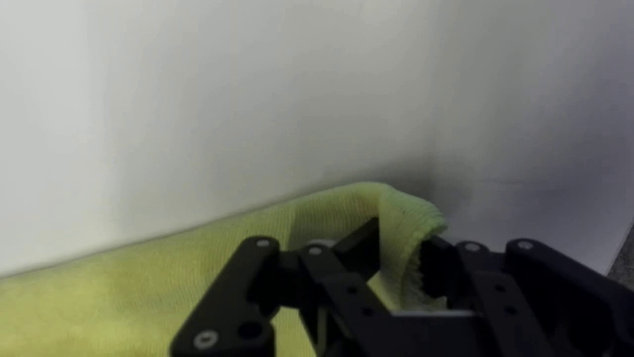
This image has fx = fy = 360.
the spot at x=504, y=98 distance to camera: 17 centimetres
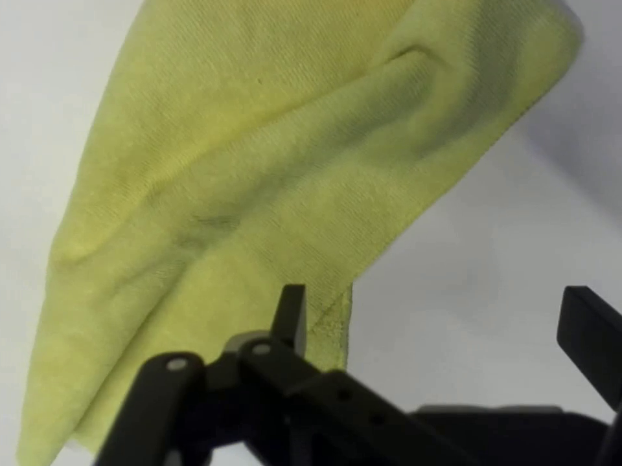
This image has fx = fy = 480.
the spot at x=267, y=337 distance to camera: 12 centimetres
